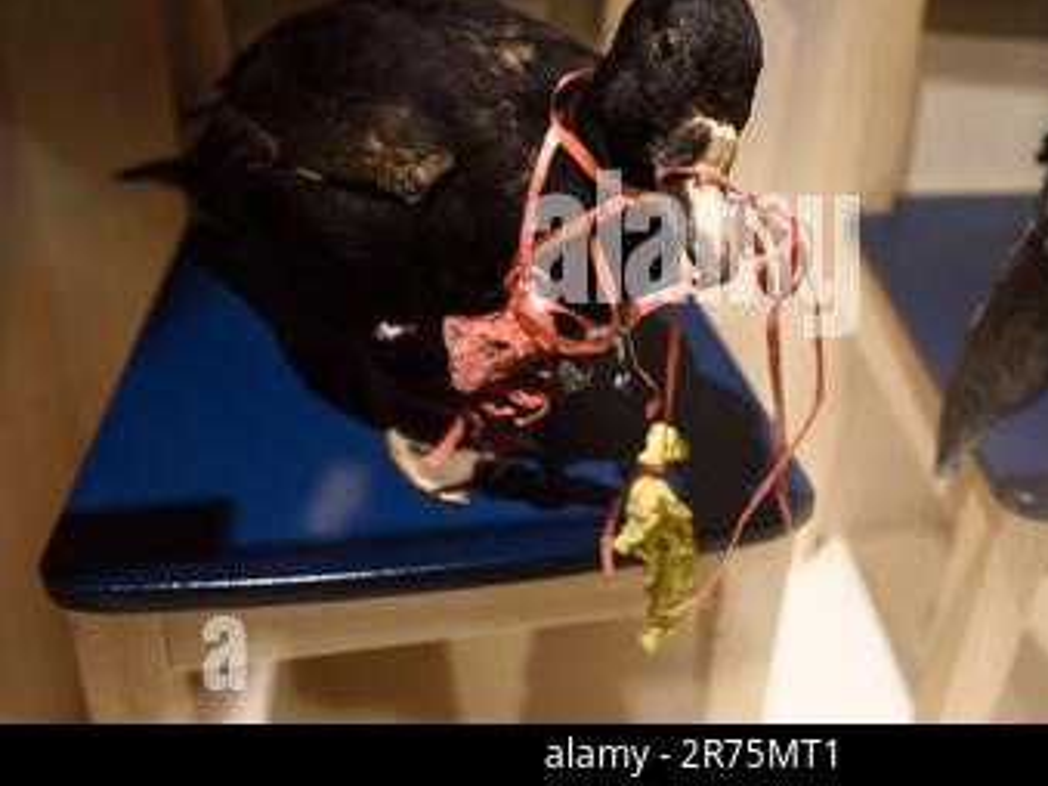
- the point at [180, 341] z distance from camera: 880mm.
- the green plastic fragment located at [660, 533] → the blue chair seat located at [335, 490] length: 147mm.
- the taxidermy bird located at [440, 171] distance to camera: 745mm.
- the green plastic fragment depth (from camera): 772mm.
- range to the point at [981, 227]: 1037mm.
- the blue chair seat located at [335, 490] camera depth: 802mm.
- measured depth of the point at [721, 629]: 892mm.
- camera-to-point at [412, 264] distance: 760mm.
